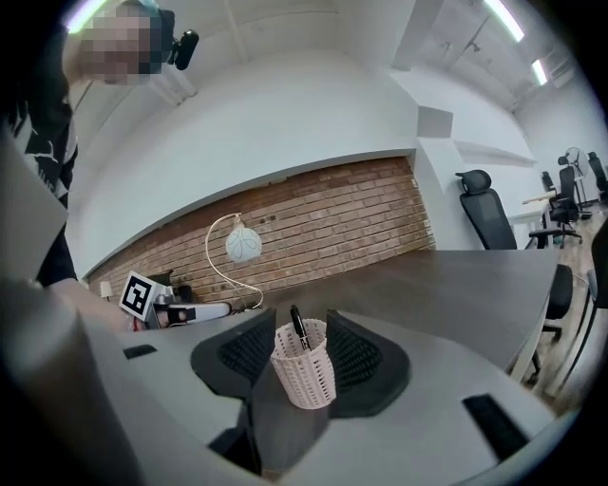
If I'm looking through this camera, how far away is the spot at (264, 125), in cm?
approx. 80.2 cm

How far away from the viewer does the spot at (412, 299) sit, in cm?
approx. 31.3 cm

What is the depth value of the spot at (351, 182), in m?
approx. 0.896 m

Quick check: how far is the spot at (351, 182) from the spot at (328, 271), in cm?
approx. 59.8 cm

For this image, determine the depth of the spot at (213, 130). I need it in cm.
approx. 82.0 cm

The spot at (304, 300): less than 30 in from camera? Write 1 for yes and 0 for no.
1

